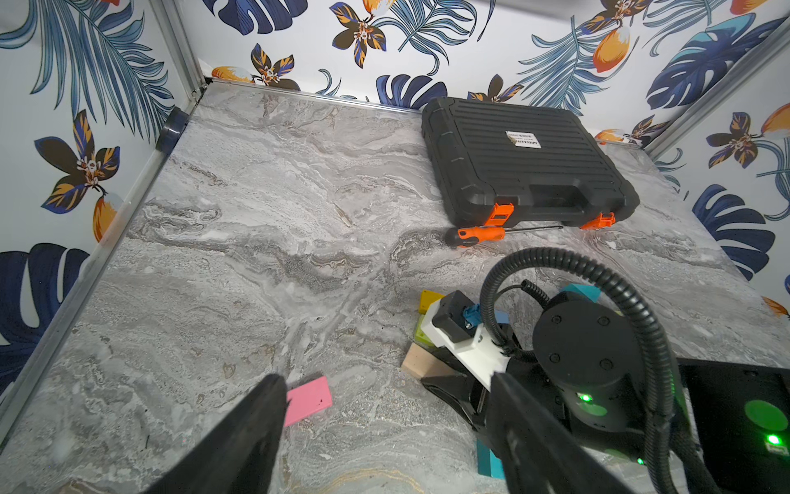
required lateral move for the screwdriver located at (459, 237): right
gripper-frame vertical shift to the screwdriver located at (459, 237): 117 mm down
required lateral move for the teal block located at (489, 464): right
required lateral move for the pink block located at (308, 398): left
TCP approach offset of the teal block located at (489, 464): 96 mm
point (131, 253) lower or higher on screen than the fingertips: higher
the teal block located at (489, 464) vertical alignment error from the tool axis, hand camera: 250 mm down
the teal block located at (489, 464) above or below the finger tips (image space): below
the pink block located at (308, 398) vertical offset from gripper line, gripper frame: 199 mm down
